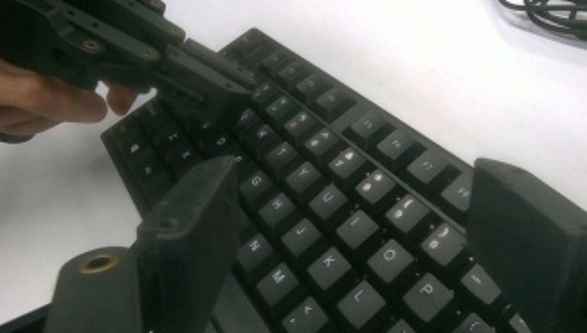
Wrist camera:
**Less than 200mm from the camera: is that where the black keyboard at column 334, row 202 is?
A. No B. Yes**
B. Yes

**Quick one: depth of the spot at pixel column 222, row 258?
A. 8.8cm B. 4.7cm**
A. 8.8cm

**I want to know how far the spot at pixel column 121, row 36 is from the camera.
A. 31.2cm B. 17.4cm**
B. 17.4cm

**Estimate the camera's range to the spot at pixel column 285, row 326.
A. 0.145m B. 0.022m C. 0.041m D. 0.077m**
A. 0.145m

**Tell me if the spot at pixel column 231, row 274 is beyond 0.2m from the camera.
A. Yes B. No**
B. No

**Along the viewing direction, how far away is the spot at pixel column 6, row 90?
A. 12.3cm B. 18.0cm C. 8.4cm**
B. 18.0cm

